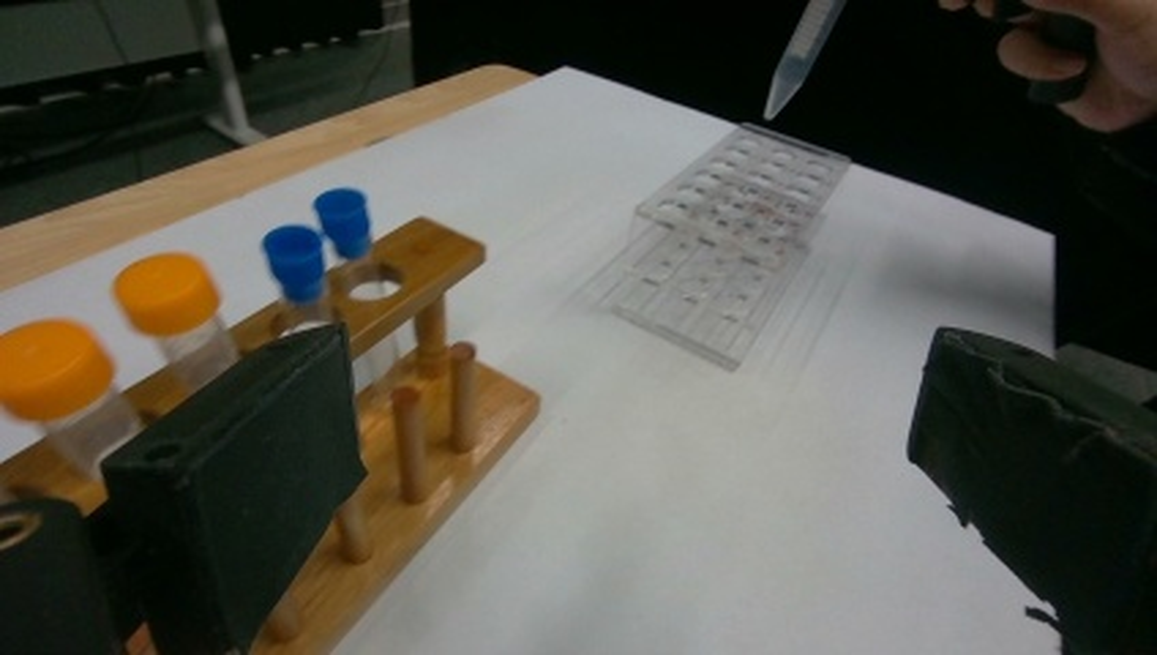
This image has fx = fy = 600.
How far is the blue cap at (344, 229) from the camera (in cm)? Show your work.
Real size ≈ 2.2 cm
Endpoints: (337, 188), (350, 258)
Size in pixels = √((350 - 337)² + (258 - 188)²) = 71 px
Depth = focal length × real size / size in pixels = 600 × 2.2 / 71 = 18.6 cm
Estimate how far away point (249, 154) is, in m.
0.481
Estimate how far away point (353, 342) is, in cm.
19.4
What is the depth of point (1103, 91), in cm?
30.0
